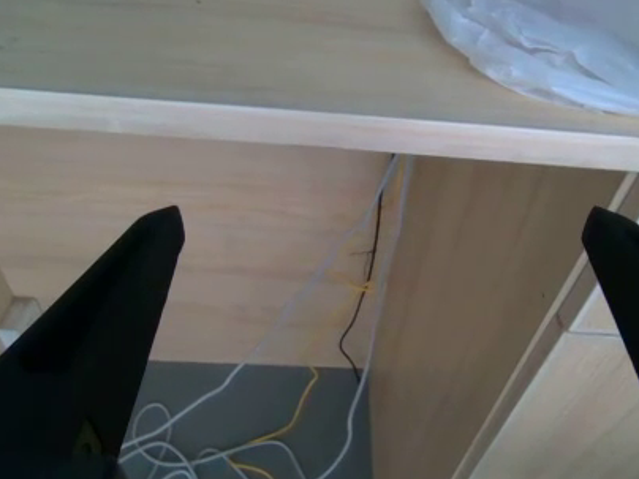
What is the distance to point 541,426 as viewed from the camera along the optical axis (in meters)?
0.427

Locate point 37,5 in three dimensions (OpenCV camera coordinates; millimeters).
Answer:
(-162, -135, 299)

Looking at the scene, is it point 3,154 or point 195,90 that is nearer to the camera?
point 195,90

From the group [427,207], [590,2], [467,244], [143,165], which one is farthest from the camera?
[143,165]

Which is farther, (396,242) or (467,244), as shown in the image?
(396,242)

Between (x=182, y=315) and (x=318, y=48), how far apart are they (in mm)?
877

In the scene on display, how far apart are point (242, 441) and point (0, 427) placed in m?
1.068

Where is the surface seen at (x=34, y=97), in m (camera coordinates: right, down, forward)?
(-0.133, -0.066, 0.242)

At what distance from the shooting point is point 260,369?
3.793 feet

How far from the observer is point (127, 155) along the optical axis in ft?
2.617

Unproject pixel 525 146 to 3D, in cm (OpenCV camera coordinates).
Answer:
(10.2, -4.6, 24.8)

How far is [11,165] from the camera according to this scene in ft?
2.648

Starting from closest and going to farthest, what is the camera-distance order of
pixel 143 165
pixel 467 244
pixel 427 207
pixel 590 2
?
1. pixel 590 2
2. pixel 467 244
3. pixel 427 207
4. pixel 143 165

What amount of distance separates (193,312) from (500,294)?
0.759m

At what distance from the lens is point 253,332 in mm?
1103

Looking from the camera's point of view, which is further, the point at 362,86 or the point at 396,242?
the point at 396,242

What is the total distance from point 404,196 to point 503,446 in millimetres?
432

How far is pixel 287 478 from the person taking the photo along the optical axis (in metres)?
1.011

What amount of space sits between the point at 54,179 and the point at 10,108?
25.39 inches

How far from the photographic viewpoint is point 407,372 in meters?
0.761

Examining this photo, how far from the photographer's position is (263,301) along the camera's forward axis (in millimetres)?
1029

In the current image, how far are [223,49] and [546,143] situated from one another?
17.4 cm

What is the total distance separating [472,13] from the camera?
0.892 ft
